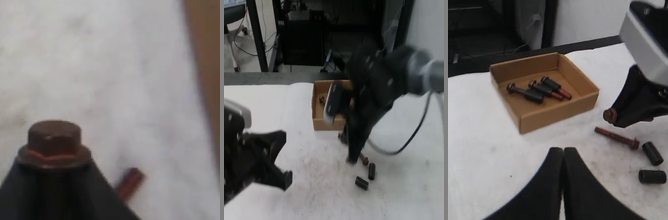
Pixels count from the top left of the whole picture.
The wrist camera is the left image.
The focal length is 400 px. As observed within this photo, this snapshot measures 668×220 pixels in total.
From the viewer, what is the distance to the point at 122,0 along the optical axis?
198 millimetres

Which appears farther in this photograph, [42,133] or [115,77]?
[115,77]

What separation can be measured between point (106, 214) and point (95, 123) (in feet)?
0.39

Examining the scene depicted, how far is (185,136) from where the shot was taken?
0.22 meters

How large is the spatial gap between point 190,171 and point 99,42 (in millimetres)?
83

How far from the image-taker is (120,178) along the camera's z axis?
0.692 feet

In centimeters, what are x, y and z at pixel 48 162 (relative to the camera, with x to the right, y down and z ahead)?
(-1.5, 1.3, 9.7)

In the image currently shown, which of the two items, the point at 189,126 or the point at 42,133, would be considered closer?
the point at 42,133

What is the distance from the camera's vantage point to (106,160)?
207 mm

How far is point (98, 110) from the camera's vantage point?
20.3cm

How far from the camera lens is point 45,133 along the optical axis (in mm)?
98

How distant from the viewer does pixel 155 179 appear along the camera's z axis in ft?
0.71

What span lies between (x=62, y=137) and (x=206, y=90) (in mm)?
132

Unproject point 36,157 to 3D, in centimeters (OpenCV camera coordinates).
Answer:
(-1.8, 1.2, 10.0)

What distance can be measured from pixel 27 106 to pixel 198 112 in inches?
3.53

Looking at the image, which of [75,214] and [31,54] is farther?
[31,54]

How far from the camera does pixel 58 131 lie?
0.326ft
